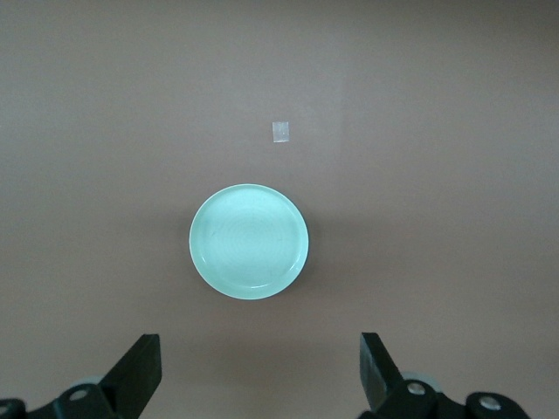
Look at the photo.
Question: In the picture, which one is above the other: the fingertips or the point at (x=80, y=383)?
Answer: the fingertips

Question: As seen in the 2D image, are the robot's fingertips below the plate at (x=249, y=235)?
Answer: yes

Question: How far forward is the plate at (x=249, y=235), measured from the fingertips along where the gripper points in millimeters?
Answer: about 372 mm

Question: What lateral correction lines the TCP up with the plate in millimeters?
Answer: 42 mm to the left

